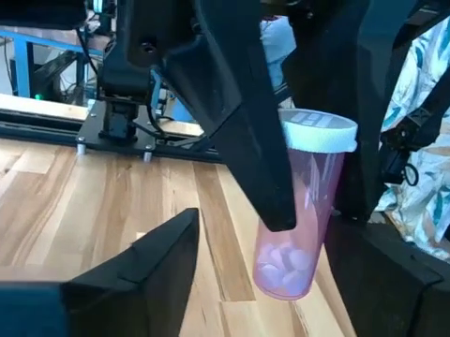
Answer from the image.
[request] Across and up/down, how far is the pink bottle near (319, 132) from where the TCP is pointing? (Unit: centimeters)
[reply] 1.1 cm right, then 3.7 cm up
